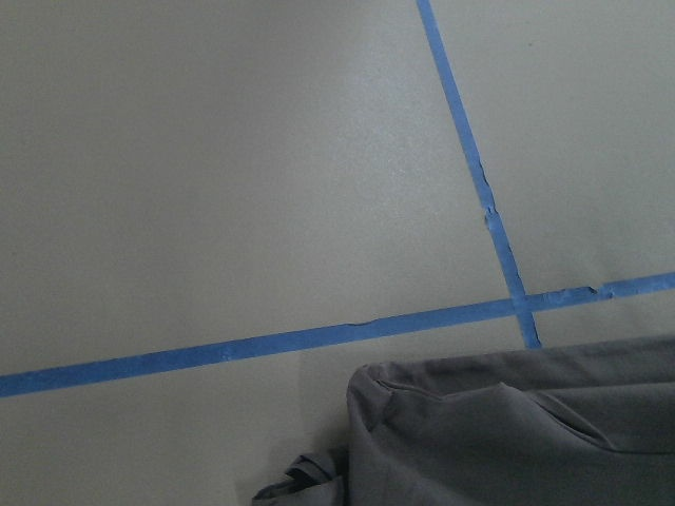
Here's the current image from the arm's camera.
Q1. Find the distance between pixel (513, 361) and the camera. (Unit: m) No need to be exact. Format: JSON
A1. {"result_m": 0.27}

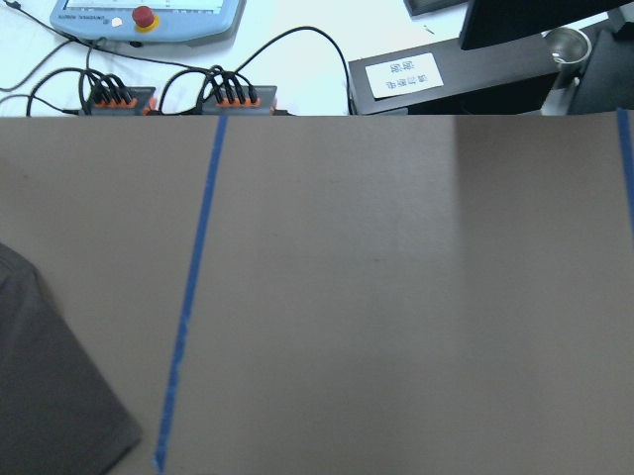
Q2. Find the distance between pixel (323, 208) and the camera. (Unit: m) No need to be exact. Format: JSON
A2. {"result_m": 0.45}

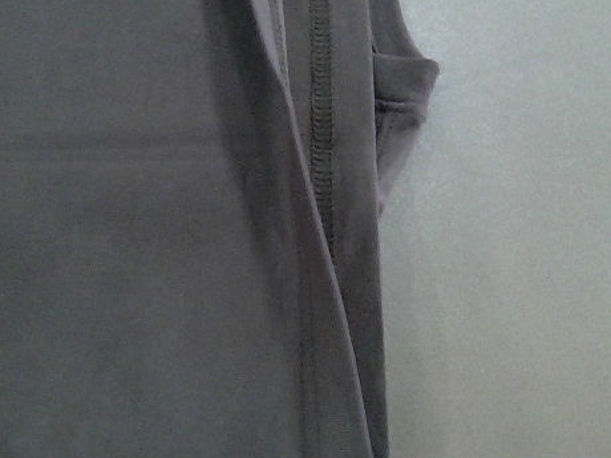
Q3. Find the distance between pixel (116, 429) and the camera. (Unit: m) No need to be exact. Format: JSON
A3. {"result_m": 0.18}

